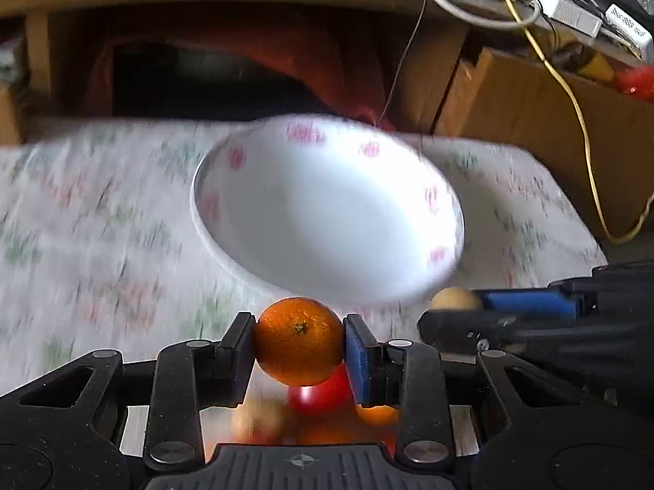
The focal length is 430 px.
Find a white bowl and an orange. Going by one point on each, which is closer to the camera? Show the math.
White bowl: pixel (327, 228), depth ~ 29.5 cm
Orange: pixel (299, 341), depth ~ 13.8 cm
Depths: 13.8 < 29.5
Answer: orange
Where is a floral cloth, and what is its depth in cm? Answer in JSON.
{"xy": [33, 251], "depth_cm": 24.0}
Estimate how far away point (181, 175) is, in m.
0.321
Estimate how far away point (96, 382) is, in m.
0.079
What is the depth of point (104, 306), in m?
0.228
